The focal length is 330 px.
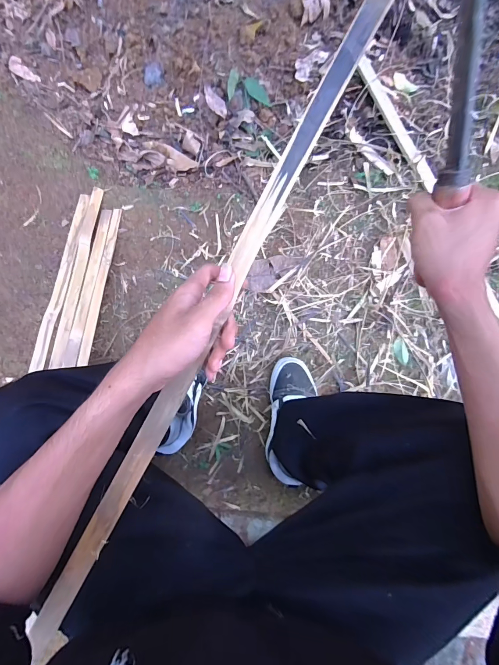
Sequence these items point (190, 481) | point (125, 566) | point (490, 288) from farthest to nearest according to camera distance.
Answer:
point (490, 288) > point (190, 481) > point (125, 566)

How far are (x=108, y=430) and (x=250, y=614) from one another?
0.298m

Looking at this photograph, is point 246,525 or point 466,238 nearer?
point 466,238

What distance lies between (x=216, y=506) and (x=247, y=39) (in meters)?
1.135

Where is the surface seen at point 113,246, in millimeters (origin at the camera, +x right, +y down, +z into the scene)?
(-330, -203, 749)

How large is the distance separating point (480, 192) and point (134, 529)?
51.6 centimetres

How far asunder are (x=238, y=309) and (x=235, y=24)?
0.700 meters

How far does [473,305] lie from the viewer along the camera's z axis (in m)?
0.334

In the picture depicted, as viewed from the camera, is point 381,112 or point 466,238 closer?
point 466,238

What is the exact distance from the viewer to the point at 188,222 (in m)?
0.804

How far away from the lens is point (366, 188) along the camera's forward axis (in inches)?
33.38

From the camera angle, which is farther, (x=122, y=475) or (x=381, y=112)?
(x=381, y=112)

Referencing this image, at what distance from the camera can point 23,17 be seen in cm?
85.1

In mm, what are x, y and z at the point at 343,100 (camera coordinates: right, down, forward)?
(229, -598, 901)

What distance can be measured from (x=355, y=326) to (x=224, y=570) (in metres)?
0.583

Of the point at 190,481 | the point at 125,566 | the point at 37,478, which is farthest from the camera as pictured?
the point at 190,481

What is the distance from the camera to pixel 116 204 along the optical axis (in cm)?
78.7

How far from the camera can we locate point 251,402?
31.43 inches

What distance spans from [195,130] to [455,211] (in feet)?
2.416

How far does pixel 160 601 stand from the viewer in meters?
0.370

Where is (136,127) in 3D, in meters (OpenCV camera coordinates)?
(-0.314, -0.551, 0.865)

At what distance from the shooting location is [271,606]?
1.282ft

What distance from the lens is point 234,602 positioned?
0.391 meters
